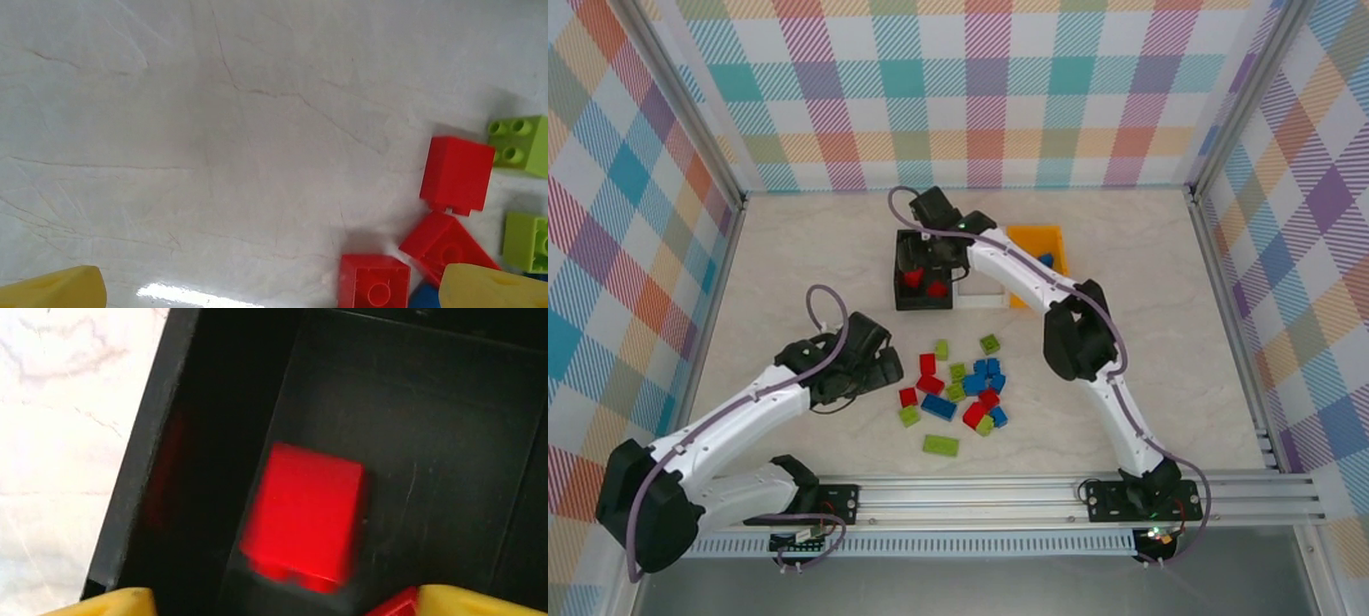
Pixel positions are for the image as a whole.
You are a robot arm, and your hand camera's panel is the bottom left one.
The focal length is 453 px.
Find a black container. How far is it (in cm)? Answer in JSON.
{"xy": [174, 405], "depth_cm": 12.1}
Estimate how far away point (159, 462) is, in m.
0.123
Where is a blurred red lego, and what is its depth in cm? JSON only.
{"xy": [303, 514], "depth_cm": 14.2}
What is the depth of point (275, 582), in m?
0.185
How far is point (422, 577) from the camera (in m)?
0.168
